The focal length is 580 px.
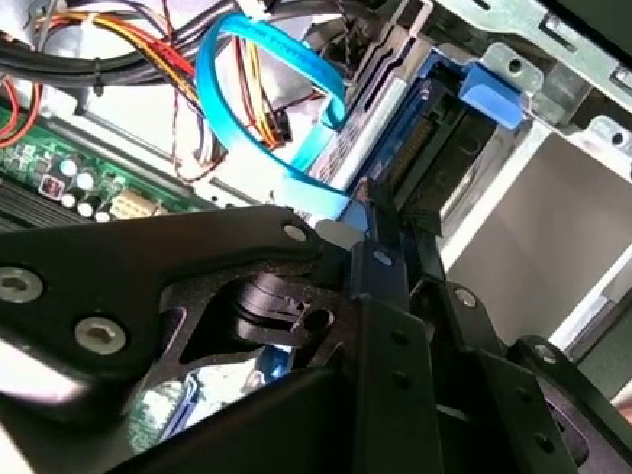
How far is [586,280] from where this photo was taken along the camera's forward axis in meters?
0.169

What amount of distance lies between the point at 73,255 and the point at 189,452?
3.3 centimetres

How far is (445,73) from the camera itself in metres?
0.157

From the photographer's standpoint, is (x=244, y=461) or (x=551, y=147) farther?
(x=551, y=147)

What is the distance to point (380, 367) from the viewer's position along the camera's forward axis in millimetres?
82

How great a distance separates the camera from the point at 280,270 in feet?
0.349

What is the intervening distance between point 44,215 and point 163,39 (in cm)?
12.8

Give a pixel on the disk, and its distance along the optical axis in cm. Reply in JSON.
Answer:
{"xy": [452, 139], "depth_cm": 15.7}

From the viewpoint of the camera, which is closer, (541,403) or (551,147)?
(541,403)

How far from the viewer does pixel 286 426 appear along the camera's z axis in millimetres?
75

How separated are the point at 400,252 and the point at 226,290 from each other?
0.043 metres

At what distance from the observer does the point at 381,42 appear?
0.770ft

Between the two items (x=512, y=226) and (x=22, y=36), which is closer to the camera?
(x=22, y=36)

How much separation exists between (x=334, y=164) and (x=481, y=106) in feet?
0.178

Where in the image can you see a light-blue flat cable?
[235, 83]

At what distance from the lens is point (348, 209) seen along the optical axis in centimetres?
15.6

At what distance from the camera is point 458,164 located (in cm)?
15.9

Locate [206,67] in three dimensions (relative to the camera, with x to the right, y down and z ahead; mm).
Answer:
(-29, -45, 156)

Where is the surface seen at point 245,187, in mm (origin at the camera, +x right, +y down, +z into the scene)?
(-37, -26, 315)
